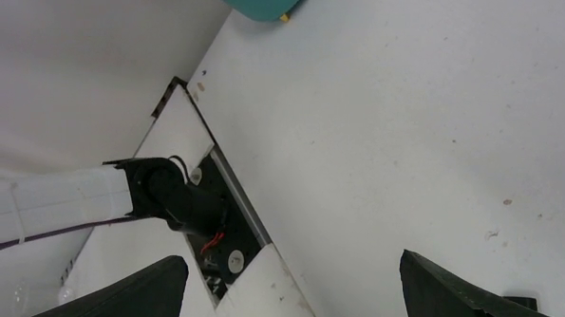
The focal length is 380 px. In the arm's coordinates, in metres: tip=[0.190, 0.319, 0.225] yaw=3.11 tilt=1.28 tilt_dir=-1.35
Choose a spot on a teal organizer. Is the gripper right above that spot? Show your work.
Teal organizer: pixel (260, 1)
Spot straight below the gripper: (465, 296)
Gap right in the image ≈ -0.172 m
Gap up in the image ≈ 0.364 m
Image right, in the arm's axes = (cos(yaw), sin(yaw)) = (cos(3.11), sin(3.11)) = (-1.000, 0.032)
Image up, in the arm's axes = (-sin(yaw), cos(yaw)) = (-0.032, -1.000)
Move = gap right × image right + gap up × image up = -0.172 × (-1.000, 0.032) + 0.364 × (-0.032, -1.000) = (0.160, -0.370) m
Goal = tip + move = (0.190, 0.319) + (0.160, -0.370) = (0.350, -0.051) m
Distance to move = √(0.160² + (-0.370)²) = 0.403 m
Lined up (within 0.02 m)? 0.403 ≥ 0.02, so no
